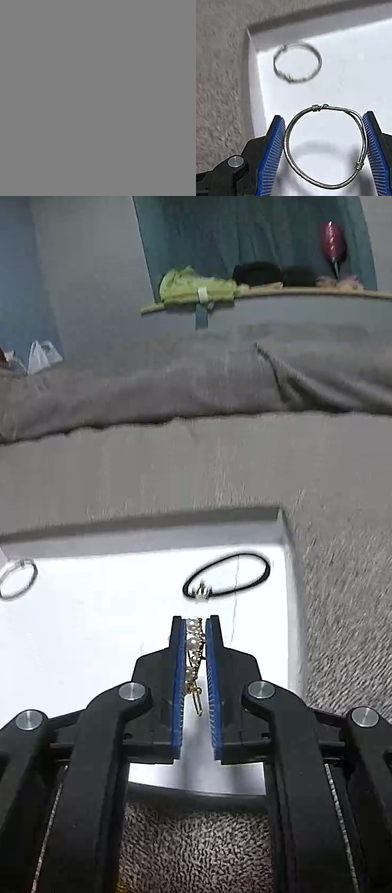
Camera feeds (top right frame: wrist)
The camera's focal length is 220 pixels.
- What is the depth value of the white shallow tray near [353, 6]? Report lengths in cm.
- 20.3 centimeters.
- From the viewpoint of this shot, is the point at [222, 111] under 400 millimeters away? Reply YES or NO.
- YES.
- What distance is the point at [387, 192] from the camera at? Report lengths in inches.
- 2.5 inches.
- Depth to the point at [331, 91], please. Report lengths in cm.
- 18.1 centimeters.
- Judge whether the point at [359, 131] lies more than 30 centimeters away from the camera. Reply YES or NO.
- NO.
